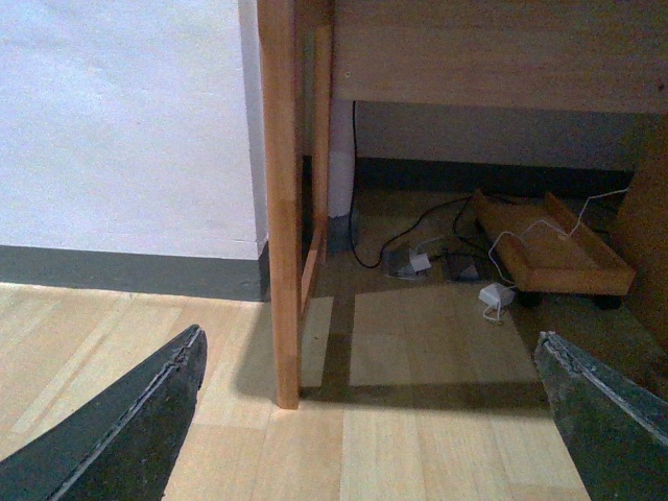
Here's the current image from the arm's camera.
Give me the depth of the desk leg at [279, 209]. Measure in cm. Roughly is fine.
About 48 cm from the camera.
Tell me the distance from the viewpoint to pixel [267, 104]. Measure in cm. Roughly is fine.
43 cm from the camera.
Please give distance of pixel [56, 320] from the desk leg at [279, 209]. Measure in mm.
Somewhere around 688 mm.
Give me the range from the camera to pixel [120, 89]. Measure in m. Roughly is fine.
I'd say 0.69 m.
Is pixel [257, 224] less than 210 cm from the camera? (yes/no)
yes
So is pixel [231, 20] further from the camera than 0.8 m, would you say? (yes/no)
no
